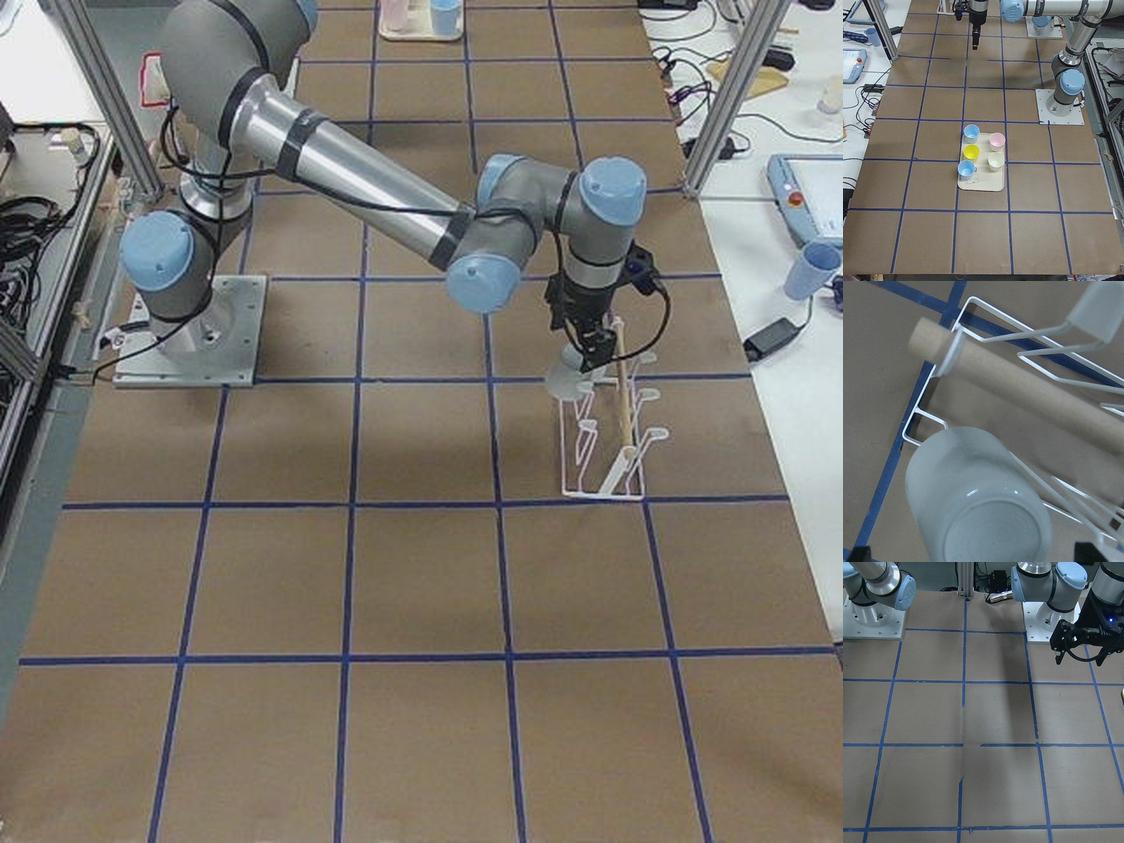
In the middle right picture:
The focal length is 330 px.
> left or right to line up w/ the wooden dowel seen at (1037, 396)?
Right.
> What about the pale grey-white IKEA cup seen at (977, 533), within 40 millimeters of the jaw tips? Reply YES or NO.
YES.
